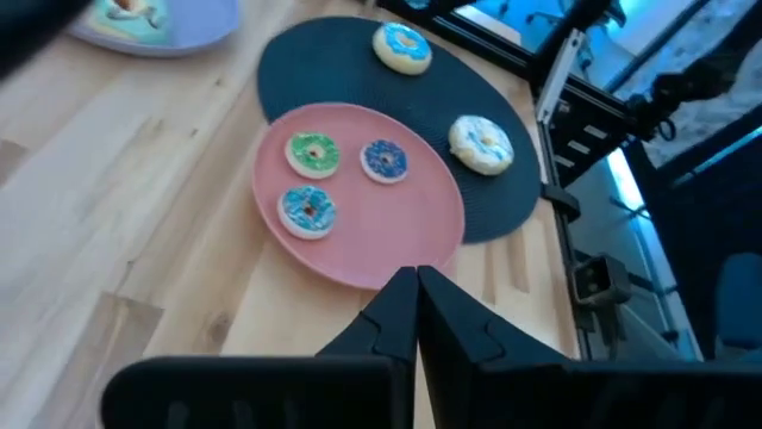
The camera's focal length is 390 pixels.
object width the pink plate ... 20 cm
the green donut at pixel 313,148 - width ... 4 cm
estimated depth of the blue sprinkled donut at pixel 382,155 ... 39 cm
